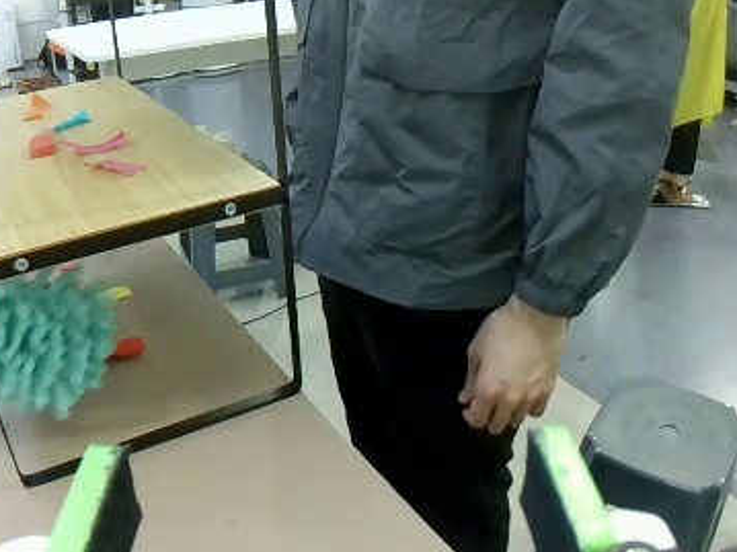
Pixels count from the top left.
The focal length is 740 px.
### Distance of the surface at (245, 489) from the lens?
The camera is 44.7 cm from the surface at (245, 489).

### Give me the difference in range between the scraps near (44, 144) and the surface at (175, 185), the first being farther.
Estimated 8.3 cm.

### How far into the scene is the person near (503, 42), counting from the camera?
Looks like 54.2 cm.

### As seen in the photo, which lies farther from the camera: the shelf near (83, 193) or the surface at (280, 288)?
It would be the surface at (280, 288).

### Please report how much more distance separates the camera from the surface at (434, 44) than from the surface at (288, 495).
The gap is 11.1 cm.

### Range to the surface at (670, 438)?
It's about 112.6 cm away.

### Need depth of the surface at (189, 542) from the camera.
40.6 cm or so.

